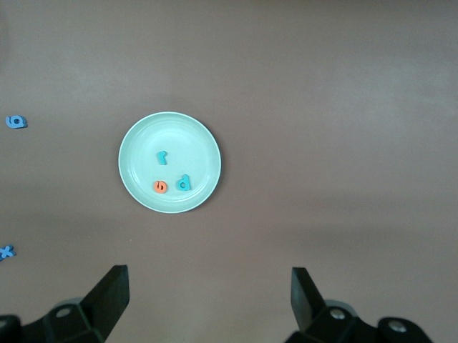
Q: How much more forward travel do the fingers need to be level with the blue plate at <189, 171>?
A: Around 15.8 inches.
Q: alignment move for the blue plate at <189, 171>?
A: 2.7 inches to the left / 0.6 inches up.
